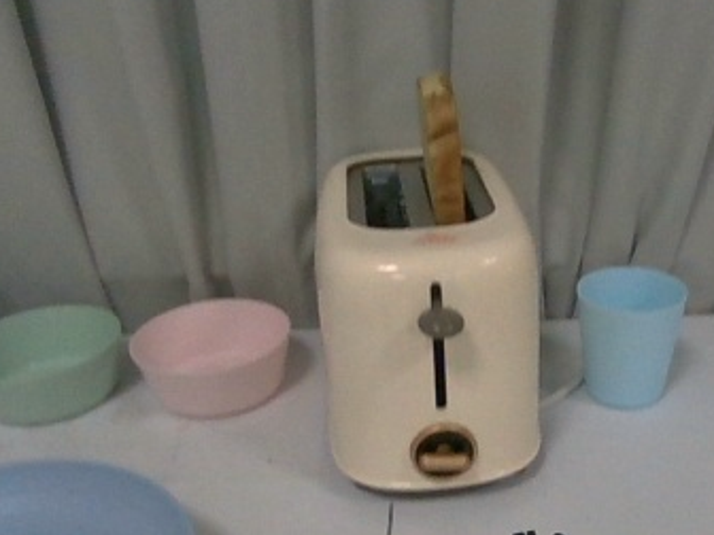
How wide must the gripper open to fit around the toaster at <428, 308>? 4.8 inches
